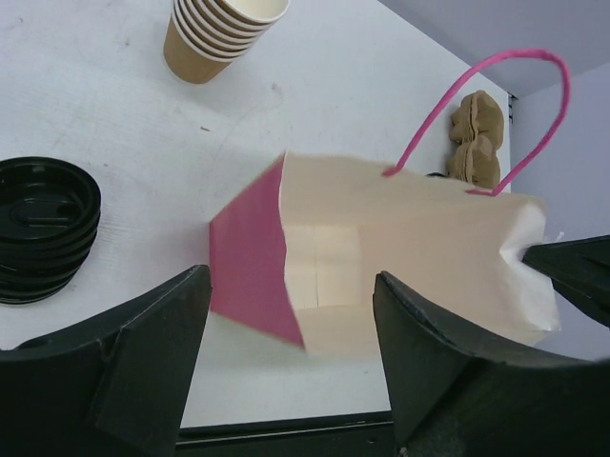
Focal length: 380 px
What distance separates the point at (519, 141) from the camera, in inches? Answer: about 36.6 in
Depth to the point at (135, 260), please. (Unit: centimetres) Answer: about 40.2 cm
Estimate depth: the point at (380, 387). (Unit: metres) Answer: about 0.570 m
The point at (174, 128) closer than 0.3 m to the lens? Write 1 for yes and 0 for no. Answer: 0
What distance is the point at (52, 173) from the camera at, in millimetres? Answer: about 308 mm
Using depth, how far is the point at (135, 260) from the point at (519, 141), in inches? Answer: about 36.7 in
